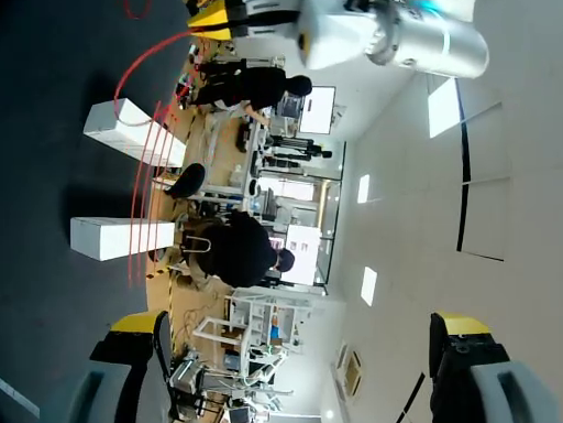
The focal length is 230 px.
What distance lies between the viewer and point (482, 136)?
4.282 feet

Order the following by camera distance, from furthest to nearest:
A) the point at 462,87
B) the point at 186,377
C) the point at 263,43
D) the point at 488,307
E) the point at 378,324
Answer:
the point at 378,324, the point at 263,43, the point at 186,377, the point at 462,87, the point at 488,307

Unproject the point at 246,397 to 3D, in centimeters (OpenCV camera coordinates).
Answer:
(-50.6, 237.1, 225.9)

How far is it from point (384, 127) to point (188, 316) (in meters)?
4.532

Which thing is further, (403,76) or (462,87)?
(403,76)

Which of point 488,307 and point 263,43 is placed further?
point 263,43

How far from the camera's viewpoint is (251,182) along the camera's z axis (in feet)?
6.806

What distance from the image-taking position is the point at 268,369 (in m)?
2.299

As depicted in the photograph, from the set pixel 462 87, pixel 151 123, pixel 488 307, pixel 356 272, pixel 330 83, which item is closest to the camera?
pixel 151 123

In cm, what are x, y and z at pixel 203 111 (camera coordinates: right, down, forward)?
(-89.3, -112.0, 235.4)

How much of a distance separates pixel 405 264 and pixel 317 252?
1.194 m

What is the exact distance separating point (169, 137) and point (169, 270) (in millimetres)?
2067

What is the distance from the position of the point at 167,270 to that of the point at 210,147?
146.7 centimetres

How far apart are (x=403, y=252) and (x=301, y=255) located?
4.510 ft

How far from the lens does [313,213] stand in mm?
5788

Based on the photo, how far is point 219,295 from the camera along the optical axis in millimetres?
4030

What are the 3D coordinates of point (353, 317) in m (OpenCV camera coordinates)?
(1.375, 2.073, 4.025)

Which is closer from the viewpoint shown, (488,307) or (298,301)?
(488,307)

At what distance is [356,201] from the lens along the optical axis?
5271mm

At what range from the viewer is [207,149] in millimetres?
2734

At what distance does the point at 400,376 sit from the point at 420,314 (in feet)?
2.666

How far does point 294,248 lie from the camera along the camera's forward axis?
7.848 ft

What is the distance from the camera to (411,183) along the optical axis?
2.658 meters
